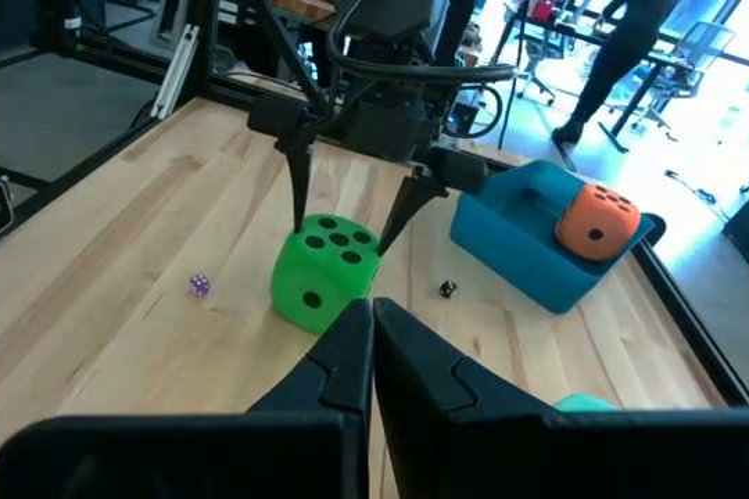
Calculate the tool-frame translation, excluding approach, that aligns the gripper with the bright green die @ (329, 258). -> left by 1.7 centimeters and down by 8.0 centimeters
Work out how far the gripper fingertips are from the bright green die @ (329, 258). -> 25.2 centimeters
